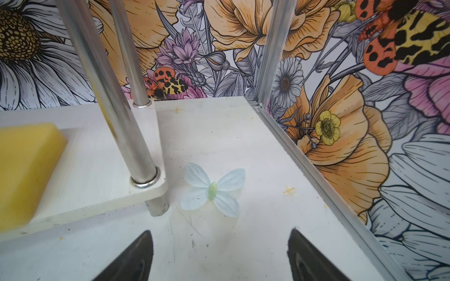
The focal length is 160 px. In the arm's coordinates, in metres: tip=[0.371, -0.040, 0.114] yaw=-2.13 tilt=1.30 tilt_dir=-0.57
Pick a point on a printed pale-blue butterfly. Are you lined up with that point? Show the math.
Printed pale-blue butterfly: at (212, 192)
Where the gripper would land if it went straight down: (215, 279)
Gap right in the picture ~ -0.008 m
Gap up in the picture ~ 0.100 m
Picture right, in the arm's axes = (cos(yaw), sin(yaw)) = (cos(-2.13), sin(-2.13)) = (-0.531, -0.848)
Picture up, in the arm's axes = (-sin(yaw), cos(yaw)) = (0.848, -0.531)
Move = gap right * picture right + gap up * picture up = -0.008 * (-0.531, -0.848) + 0.100 * (0.848, -0.531) = (0.089, -0.046) m
Target = tip + move = (0.371, -0.040) + (0.089, -0.046) = (0.460, -0.086) m
Length of the move = sqrt(0.089**2 + (-0.046)**2) = 0.100 m
Lined up (within 0.02 m)? 0.100 >= 0.02, so no
